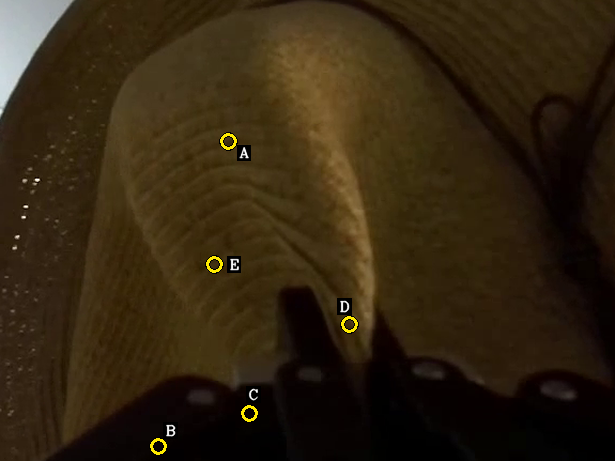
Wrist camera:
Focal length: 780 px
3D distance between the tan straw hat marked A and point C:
61 mm
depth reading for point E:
157 mm
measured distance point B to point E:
57 mm
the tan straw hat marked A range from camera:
161 mm
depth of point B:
105 mm
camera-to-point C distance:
123 mm
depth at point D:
150 mm
